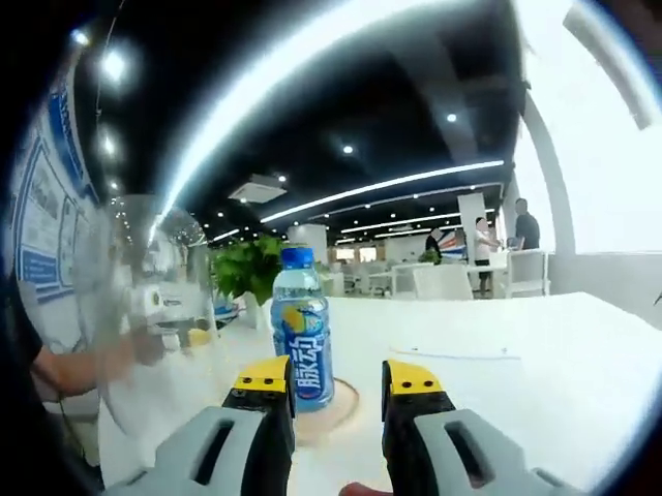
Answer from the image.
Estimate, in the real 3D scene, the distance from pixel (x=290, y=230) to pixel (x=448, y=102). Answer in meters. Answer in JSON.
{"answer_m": 4.69}

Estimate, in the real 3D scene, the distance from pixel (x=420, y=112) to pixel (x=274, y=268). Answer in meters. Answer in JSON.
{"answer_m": 2.83}

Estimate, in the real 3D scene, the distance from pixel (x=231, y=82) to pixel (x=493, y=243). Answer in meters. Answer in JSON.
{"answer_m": 4.53}

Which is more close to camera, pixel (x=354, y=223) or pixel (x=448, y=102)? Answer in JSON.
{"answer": "pixel (x=448, y=102)"}

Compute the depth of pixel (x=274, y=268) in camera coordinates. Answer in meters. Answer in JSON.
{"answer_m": 0.61}

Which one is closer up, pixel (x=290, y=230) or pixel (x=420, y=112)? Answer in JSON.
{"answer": "pixel (x=420, y=112)"}

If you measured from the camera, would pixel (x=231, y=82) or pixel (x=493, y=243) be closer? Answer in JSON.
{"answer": "pixel (x=231, y=82)"}

